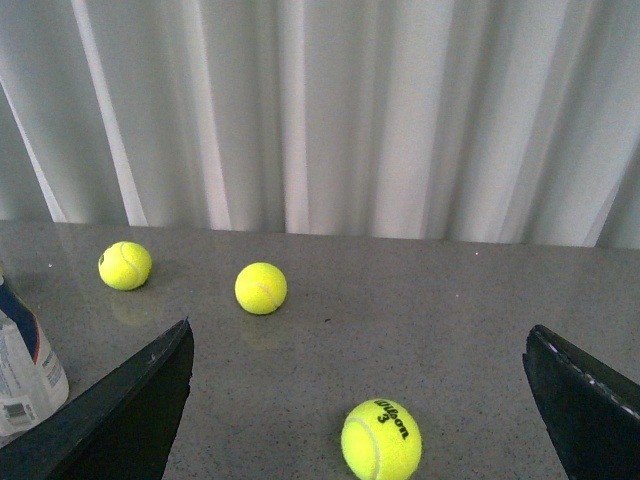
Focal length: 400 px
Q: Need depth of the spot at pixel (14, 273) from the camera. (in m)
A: 0.596 m or so.
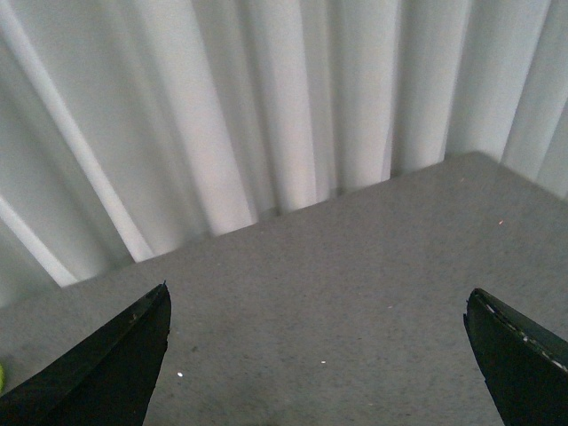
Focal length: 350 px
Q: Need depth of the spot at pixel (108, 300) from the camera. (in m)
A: 0.600 m or so.
